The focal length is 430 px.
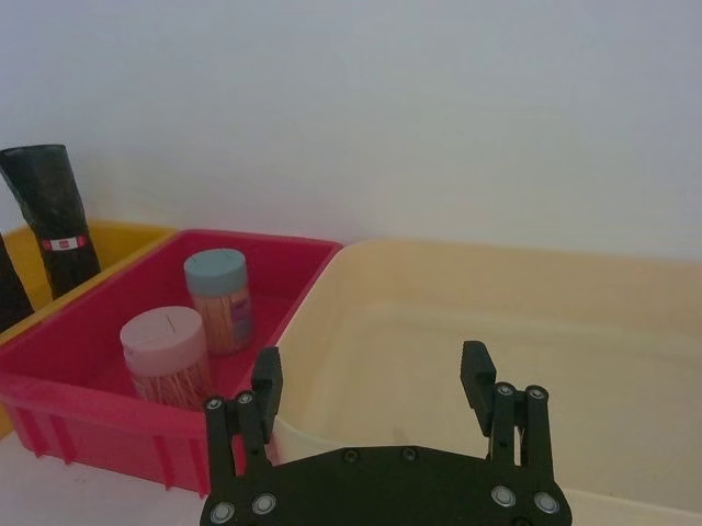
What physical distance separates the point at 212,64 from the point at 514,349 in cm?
37.6

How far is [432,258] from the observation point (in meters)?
0.406

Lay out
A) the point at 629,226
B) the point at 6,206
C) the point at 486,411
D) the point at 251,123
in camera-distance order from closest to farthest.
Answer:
the point at 486,411 → the point at 629,226 → the point at 251,123 → the point at 6,206

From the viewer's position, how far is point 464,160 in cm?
37.6

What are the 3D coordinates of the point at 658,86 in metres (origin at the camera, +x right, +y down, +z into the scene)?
(0.223, -0.129, 0.311)

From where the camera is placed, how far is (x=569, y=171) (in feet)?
1.169

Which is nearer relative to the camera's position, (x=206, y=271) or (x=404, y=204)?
(x=206, y=271)

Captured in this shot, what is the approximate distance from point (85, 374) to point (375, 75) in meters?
0.337

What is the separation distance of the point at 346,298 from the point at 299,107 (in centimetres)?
18.0

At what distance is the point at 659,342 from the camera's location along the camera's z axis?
37.7 centimetres

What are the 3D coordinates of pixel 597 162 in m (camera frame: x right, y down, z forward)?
(0.198, -0.082, 0.347)

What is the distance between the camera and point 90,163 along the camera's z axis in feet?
1.536

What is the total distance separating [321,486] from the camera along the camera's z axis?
0.104 meters

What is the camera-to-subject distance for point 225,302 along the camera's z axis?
13.77 inches

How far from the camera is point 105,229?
18.53 inches

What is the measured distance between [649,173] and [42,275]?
0.588 metres

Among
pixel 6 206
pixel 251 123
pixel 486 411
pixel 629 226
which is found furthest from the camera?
pixel 6 206

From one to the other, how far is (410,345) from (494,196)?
0.152 meters

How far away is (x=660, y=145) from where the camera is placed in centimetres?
32.9

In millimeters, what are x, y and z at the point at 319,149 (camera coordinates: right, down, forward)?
(-31, -107, 405)

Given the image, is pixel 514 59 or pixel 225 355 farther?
pixel 225 355

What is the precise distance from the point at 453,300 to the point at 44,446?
0.339m

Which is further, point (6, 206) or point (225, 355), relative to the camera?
point (6, 206)
